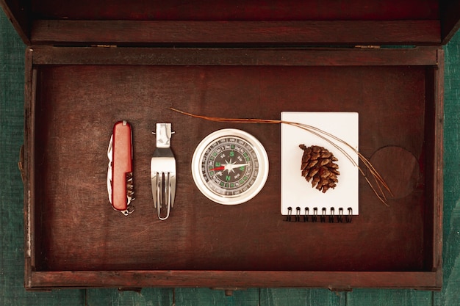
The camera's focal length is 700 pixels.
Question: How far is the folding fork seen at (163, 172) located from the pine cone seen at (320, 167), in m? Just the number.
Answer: 0.151

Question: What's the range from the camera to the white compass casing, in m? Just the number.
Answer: 0.682

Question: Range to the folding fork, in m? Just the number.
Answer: 0.676

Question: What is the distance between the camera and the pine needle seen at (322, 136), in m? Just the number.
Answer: 0.680

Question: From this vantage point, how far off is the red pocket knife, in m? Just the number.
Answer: 0.672

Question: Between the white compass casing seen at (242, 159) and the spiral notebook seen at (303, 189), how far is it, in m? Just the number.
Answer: 0.066

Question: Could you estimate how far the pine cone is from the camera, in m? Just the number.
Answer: 0.668

